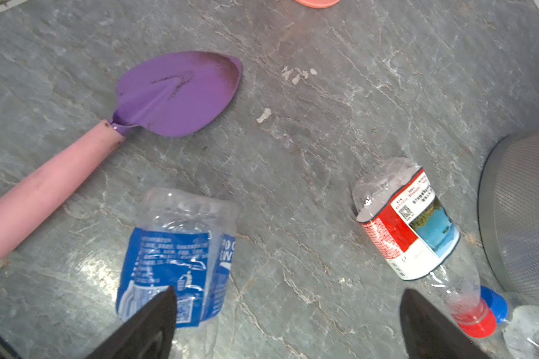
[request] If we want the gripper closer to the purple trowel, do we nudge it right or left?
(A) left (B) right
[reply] A
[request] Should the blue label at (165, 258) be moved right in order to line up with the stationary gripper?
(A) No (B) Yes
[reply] B
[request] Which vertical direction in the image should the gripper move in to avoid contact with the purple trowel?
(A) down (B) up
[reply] A
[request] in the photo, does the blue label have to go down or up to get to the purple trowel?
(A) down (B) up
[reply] B
